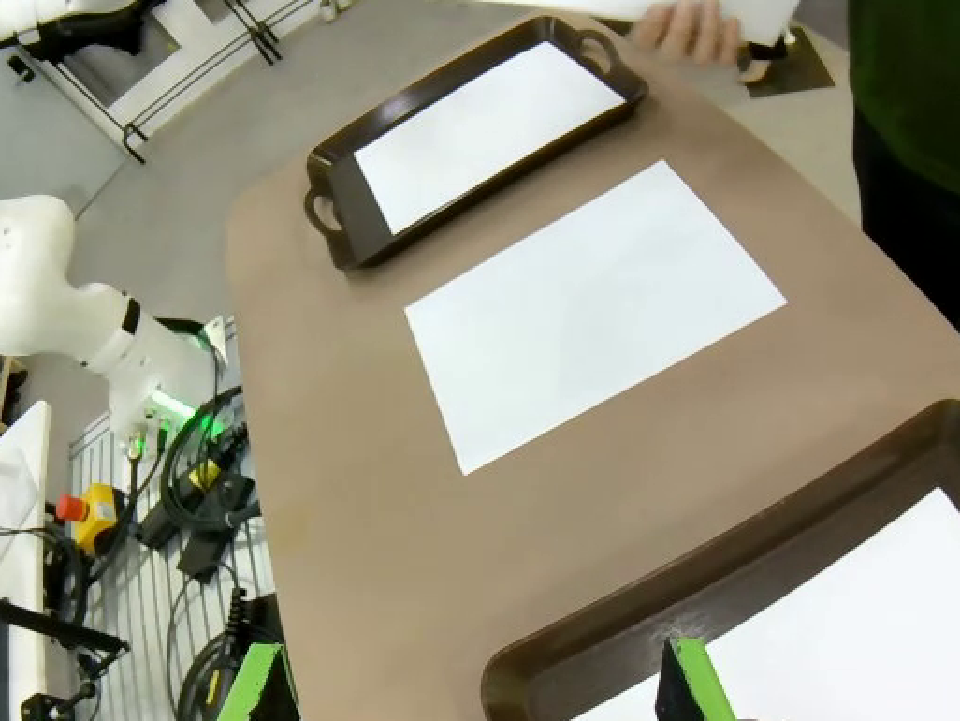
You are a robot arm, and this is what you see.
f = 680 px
length estimate for the sheet at pixel (x=637, y=281) = 29.4 centimeters
